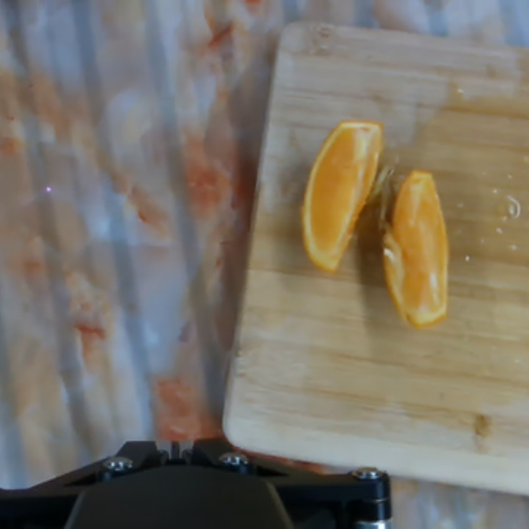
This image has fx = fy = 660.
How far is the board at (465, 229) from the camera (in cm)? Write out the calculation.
Real size ≈ 23.8 cm
Edge pixels: (433, 479), (490, 47)
Size in the image = sqrt((490 - 433)^2 + (479 - 47)^2) = 436 px
Depth = focal length * real size / size in the image = 660 * 23.8 / 436 = 36.0 cm
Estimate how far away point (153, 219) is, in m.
0.39
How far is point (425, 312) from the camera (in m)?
0.33
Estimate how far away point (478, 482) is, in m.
0.35
